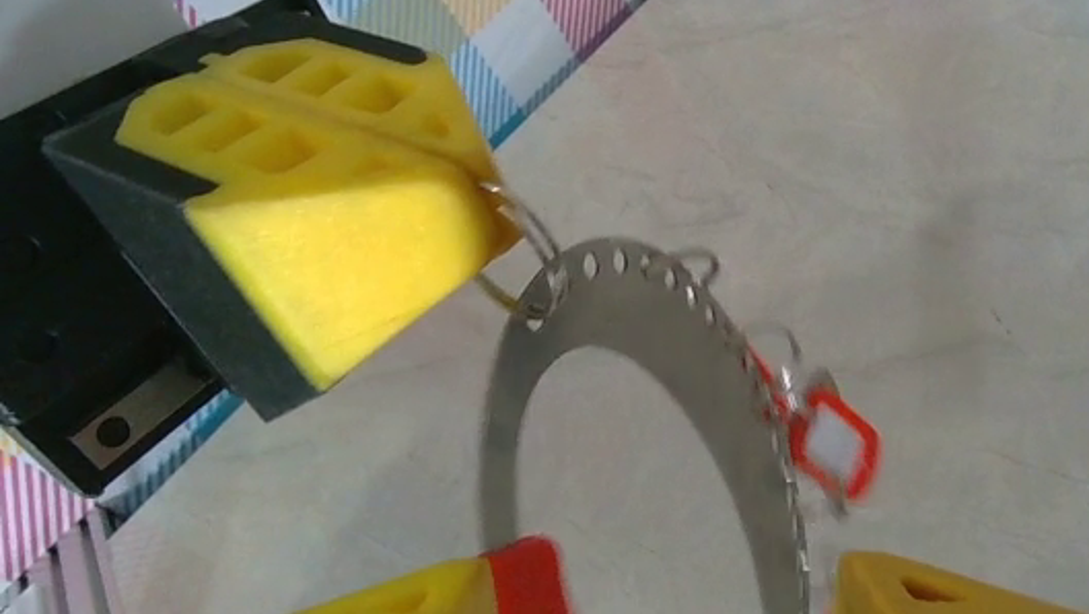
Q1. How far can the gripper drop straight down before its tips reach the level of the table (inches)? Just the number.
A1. 10

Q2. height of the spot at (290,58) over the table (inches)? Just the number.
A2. 12

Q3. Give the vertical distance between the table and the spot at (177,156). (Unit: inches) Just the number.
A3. 12

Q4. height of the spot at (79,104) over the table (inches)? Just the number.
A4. 12

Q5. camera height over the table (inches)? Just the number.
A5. 13

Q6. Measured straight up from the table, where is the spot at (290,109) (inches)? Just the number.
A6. 11

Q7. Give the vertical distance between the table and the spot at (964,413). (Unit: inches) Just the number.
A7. 0

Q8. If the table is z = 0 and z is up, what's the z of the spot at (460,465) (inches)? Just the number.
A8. 0

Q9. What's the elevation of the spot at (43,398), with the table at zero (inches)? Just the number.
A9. 11

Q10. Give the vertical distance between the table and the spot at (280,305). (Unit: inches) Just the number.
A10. 11

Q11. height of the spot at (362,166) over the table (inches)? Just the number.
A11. 11

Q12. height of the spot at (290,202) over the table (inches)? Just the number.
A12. 11

